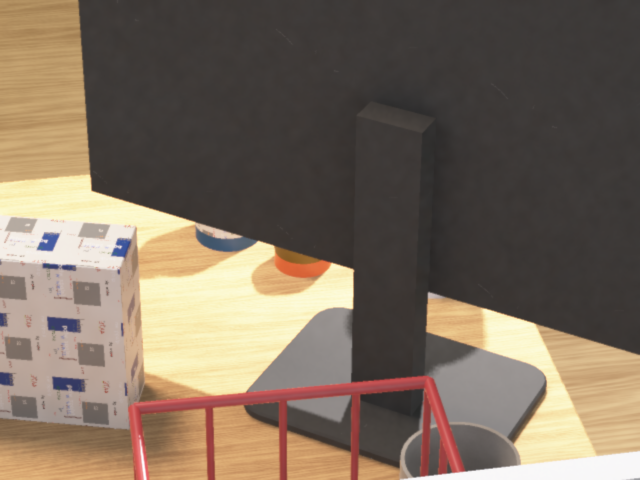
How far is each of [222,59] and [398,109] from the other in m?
0.156

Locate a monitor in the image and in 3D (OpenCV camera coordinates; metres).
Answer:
(390,176), at (0.054, -0.048, 1.490)

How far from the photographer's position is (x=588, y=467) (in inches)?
39.64

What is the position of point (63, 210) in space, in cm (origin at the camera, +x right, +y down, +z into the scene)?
(-24.7, -2.8, 188.1)

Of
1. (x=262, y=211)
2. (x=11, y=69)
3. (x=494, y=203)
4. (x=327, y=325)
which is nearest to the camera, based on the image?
(x=494, y=203)

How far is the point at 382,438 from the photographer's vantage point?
5.186ft

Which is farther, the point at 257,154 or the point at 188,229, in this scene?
the point at 188,229

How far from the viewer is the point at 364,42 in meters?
1.472

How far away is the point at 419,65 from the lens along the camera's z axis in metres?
1.459

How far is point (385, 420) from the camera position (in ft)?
5.250

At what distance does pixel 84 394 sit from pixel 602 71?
1.656 feet

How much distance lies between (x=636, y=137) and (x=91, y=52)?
471mm

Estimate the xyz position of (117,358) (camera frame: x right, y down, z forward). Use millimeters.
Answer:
(-162, 95, 1563)

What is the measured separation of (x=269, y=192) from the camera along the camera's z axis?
159.2cm

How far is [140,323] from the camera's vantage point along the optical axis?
63.59 inches

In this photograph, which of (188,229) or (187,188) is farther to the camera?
(188,229)

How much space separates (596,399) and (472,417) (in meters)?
1.508

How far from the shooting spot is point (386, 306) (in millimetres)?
1557
